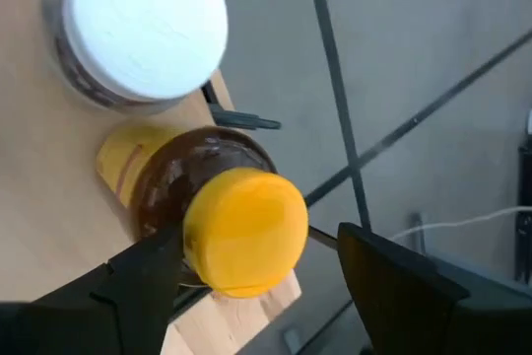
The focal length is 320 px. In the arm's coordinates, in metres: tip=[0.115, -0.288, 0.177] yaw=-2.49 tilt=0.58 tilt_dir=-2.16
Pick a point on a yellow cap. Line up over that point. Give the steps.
Yellow cap: at (247, 233)
Where the gripper would land: (253, 228)
Error right in the picture ~ -0.003 m
Error up in the picture ~ -0.002 m
Picture right, in the arm's axes = (cos(yaw), sin(yaw)) = (cos(-2.49), sin(-2.49)) = (-0.795, -0.606)
Picture up, in the arm's axes = (-sin(yaw), cos(yaw)) = (0.606, -0.795)
Move = error right * picture right + error up * picture up = -0.003 * (-0.795, -0.606) + (-0.002) * (0.606, -0.795) = (0.001, 0.003) m
New position = tip + move = (0.115, -0.288) + (0.001, 0.003) = (0.116, -0.285) m
Distance to move = sqrt(0.001**2 + 0.003**2) = 0.003 m
Lined up already (within 0.02 m)? 0.003 < 0.02, so yes
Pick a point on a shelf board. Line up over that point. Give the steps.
Shelf board: at (11, 197)
Where the gripper would land: (253, 228)
Error right in the picture ~ -0.080 m
Error up in the picture ~ -0.007 m, ignoring height (the point only appears above the landing spot because of the viewpoint)
Picture right, in the arm's axes = (cos(yaw), sin(yaw)) = (cos(-2.49), sin(-2.49)) = (-0.795, -0.606)
Picture up, in the arm's axes = (-sin(yaw), cos(yaw)) = (0.606, -0.795)
Move = error right * picture right + error up * picture up = -0.080 * (-0.795, -0.606) + (-0.007) * (0.606, -0.795) = (0.059, 0.054) m
New position = tip + move = (0.115, -0.288) + (0.059, 0.054) = (0.174, -0.234) m
Distance to move = sqrt(0.059**2 + 0.054**2) = 0.080 m
Lined up already (within 0.02 m)? 0.080 >= 0.02, so no
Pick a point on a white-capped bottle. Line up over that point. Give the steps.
White-capped bottle: at (143, 44)
Where the gripper would land: (253, 228)
Error right in the picture ~ -0.033 m
Error up in the picture ~ 0.060 m
Picture right, in the arm's axes = (cos(yaw), sin(yaw)) = (cos(-2.49), sin(-2.49)) = (-0.795, -0.606)
Picture up, in the arm's axes = (-sin(yaw), cos(yaw)) = (0.606, -0.795)
Move = error right * picture right + error up * picture up = -0.033 * (-0.795, -0.606) + 0.060 * (0.606, -0.795) = (0.063, -0.028) m
New position = tip + move = (0.115, -0.288) + (0.063, -0.028) = (0.178, -0.316) m
Distance to move = sqrt(0.063**2 + (-0.028)**2) = 0.069 m
Lined up already (within 0.02 m)? 0.069 >= 0.02, so no
